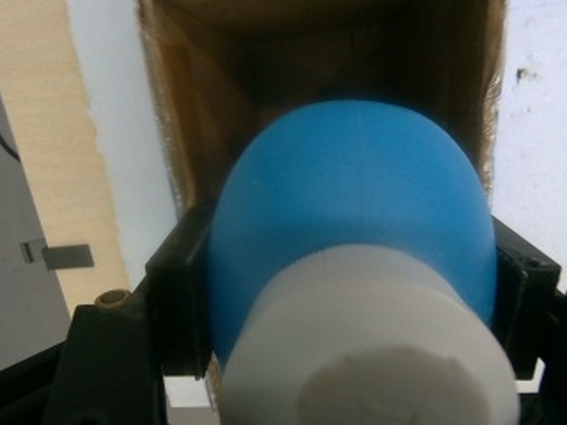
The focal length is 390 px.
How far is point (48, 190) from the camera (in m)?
0.327
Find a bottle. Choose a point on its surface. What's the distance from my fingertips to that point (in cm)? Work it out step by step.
Where the fingertips would meet: pixel (328, 238), depth ≈ 11.4 cm
Bottle: pixel (385, 326), depth ≈ 5.0 cm
Forward = object depth − fingertip depth = 5.0 − 11.4 = -6.4 cm
Right of the fingertips ≈ 0.2 cm
Down from the fingertips ≈ 0.7 cm
Straight-line distance = √(forward² + right² + down²) = √((-6.4)² + 0.2² + 0.7²) = 6.4 cm
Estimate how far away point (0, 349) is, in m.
1.200
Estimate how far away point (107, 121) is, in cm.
29.1
